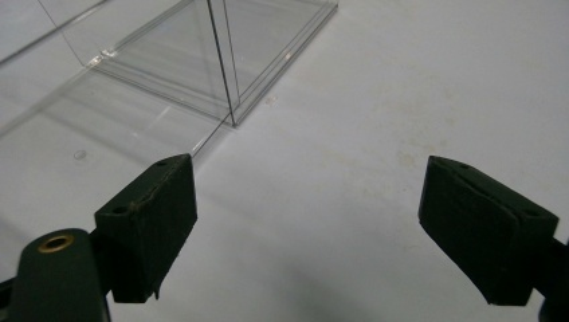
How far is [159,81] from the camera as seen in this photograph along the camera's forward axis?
0.767 feet

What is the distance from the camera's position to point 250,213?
16.6 centimetres

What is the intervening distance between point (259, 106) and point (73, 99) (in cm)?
14.4

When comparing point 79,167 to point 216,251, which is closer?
point 216,251

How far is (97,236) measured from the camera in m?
0.064

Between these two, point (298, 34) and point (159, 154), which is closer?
point (159, 154)

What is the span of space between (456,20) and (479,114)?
13.2 centimetres

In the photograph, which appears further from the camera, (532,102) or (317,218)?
(532,102)

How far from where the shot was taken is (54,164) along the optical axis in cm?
18.7

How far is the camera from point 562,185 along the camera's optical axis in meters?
0.175

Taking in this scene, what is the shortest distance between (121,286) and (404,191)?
0.153 metres

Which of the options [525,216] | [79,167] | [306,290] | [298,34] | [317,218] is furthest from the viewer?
[298,34]

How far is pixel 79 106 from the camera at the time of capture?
0.218 m

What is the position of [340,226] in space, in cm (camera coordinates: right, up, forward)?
(3.1, -3.6, 16.1)

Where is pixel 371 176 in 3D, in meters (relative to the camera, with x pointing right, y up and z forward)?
(0.054, -0.009, 0.180)

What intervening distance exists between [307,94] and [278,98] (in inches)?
0.90

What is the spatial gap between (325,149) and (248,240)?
3.03 inches

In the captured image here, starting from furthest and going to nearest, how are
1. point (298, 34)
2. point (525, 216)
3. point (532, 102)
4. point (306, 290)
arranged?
1. point (298, 34)
2. point (532, 102)
3. point (306, 290)
4. point (525, 216)

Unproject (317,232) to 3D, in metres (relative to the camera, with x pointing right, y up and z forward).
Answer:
(0.019, -0.039, 0.159)

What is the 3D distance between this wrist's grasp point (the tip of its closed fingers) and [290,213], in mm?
58

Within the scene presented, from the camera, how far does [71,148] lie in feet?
0.639

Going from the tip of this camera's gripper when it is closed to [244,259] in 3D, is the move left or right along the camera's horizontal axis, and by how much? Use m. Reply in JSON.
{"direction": "left", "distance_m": 0.029}

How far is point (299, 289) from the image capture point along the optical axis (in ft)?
0.467

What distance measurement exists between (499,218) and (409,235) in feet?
0.312

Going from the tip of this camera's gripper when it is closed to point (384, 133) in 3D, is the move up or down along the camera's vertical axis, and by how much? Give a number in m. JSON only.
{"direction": "up", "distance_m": 0.028}

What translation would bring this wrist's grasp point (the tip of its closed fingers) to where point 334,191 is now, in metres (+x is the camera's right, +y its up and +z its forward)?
(0.022, -0.009, 0.062)

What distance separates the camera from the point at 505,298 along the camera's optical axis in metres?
0.070
